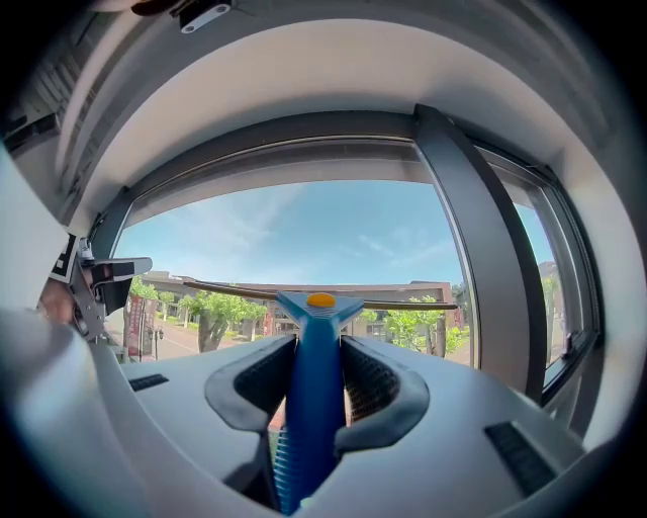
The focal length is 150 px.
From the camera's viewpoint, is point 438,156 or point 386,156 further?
point 386,156

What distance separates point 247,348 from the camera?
2.81 inches

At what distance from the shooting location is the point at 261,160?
534 mm

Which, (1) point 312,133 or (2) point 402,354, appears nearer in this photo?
(2) point 402,354

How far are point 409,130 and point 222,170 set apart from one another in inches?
30.32

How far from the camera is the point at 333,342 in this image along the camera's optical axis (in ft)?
0.294

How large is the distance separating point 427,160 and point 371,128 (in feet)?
0.689

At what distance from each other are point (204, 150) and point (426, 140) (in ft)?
2.678

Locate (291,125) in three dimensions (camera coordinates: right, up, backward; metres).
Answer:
(-0.096, 0.468, -0.420)

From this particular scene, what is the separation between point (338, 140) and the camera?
44.5 centimetres

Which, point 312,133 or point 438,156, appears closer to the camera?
point 438,156

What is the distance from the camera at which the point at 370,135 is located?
415 millimetres

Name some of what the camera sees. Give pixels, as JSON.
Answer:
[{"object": "blade", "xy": [404, 306]}]

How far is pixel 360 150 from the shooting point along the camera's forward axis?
483mm

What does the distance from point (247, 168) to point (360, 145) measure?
0.485 metres

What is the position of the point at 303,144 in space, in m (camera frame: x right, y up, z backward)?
(-0.056, 0.419, -0.464)

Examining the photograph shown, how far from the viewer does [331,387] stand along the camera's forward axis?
0.072 metres

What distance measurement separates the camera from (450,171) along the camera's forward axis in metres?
0.266
